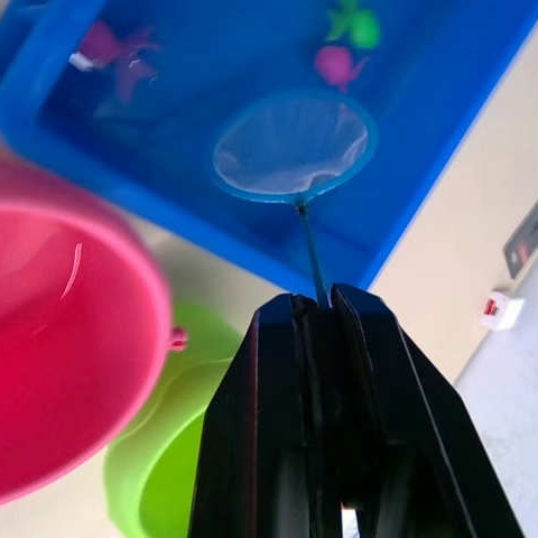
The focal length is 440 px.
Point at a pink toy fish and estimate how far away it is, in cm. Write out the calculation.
Position in the image: (333, 62)
Endpoints: (327, 81), (346, 49)
Apparent size = sqrt((346 - 327)^2 + (81 - 49)^2) = 37 px
Actual size ≈ 2.1 cm
Distance from the camera = focal length * actual size / apparent size = 440 * 2.1 / 37 = 25.0 cm
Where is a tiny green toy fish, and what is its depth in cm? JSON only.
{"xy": [351, 19], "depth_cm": 23.5}
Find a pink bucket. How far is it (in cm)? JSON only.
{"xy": [52, 299], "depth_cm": 20.2}
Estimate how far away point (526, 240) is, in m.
0.544
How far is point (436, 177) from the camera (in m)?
0.248
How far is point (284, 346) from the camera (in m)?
0.067
